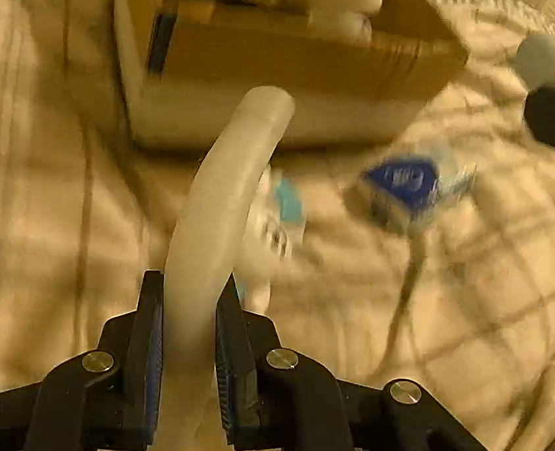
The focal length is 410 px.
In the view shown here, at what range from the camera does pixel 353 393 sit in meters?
0.083

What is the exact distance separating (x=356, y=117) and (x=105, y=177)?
6.30 inches

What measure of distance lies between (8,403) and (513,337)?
22.8 centimetres

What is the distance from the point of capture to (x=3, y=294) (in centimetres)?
15.4

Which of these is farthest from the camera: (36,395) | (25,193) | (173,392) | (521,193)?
(521,193)

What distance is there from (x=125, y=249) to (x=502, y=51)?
16.66 inches

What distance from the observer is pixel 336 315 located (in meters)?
0.203

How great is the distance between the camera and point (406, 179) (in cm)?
25.5

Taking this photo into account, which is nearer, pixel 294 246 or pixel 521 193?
pixel 294 246

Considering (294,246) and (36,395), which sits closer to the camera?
(36,395)

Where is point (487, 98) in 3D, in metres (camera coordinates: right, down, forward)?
(0.218, -0.117, 0.357)

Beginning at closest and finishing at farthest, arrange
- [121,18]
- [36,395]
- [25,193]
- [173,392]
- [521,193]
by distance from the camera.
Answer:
[36,395], [173,392], [25,193], [121,18], [521,193]

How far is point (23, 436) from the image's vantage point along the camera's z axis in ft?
0.197

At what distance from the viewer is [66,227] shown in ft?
0.603

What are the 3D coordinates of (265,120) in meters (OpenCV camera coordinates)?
(-0.003, -0.034, 0.131)

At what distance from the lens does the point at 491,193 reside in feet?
0.856

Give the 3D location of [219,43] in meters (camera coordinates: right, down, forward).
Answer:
(-0.024, -0.081, 0.168)

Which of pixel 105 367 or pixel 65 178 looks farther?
pixel 65 178

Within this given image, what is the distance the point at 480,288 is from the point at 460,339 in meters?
0.036

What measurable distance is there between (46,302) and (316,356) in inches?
5.10

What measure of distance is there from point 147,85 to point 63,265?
0.098 metres

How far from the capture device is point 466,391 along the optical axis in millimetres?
175

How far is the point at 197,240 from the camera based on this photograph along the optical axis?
4.19 inches
